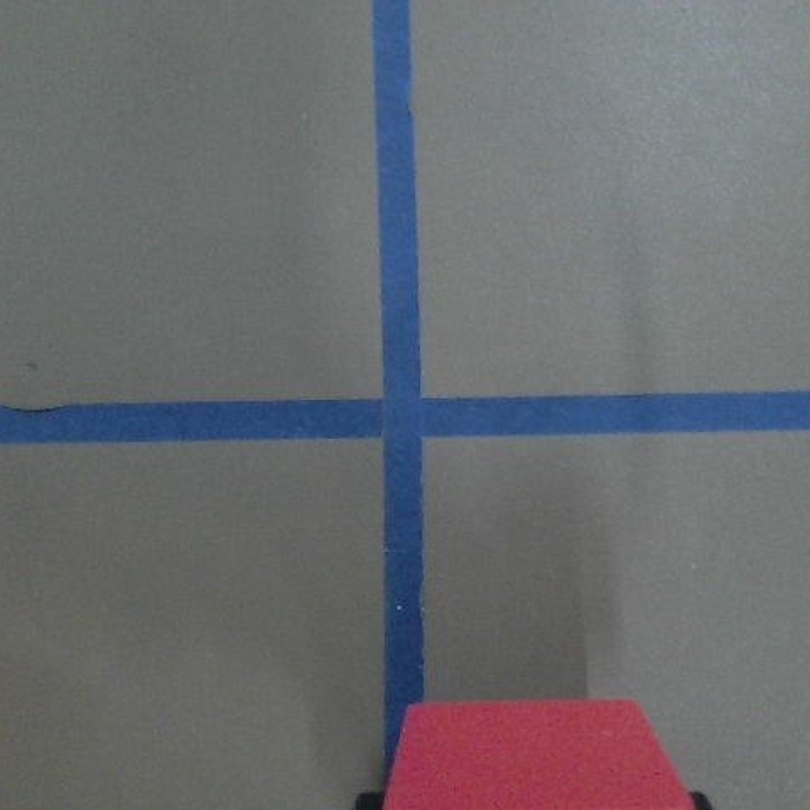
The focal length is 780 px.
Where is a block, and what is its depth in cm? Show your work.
Position in the image: (515, 755)
Edges: (397, 755), (665, 755)
Apparent span = 665 - 397 = 268 px
Physical span ~ 5.2 cm
Distance from the camera = focal length * physical span / apparent span = 780 * 5.2 / 268 = 15.1 cm
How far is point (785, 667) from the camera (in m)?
0.195
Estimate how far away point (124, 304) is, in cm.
20.5
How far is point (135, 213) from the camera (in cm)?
20.7
